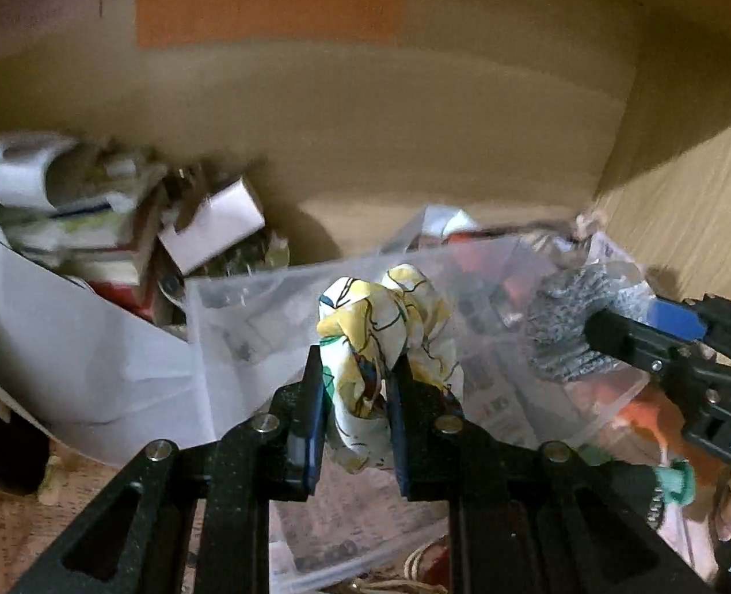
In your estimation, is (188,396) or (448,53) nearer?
(188,396)

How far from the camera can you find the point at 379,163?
30.2 centimetres

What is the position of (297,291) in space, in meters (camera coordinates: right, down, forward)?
(-0.041, -0.003, 0.212)

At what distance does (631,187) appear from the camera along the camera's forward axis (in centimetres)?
33.8

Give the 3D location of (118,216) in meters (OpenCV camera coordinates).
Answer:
(-0.139, -0.043, 0.161)

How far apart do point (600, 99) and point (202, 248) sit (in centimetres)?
43.8

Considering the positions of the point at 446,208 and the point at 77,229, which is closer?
the point at 77,229

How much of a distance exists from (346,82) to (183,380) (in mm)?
253

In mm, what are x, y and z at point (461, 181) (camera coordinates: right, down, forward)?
(99, -117, 340)

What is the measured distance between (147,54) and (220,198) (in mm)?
131

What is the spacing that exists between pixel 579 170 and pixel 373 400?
426mm

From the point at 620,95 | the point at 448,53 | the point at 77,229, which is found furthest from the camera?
the point at 620,95

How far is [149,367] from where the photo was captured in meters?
0.208

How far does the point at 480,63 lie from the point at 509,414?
0.954ft

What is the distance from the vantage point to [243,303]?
0.202 meters

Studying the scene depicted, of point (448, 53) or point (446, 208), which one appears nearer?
point (448, 53)

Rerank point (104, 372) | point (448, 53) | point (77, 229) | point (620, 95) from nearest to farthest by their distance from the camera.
point (77, 229)
point (104, 372)
point (448, 53)
point (620, 95)

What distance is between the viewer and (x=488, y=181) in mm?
348

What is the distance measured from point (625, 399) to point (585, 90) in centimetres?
32.4

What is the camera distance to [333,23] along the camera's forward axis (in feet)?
0.665

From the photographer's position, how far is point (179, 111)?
21.6cm

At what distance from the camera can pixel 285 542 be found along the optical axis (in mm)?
157

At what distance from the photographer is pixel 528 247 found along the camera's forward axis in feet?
0.867
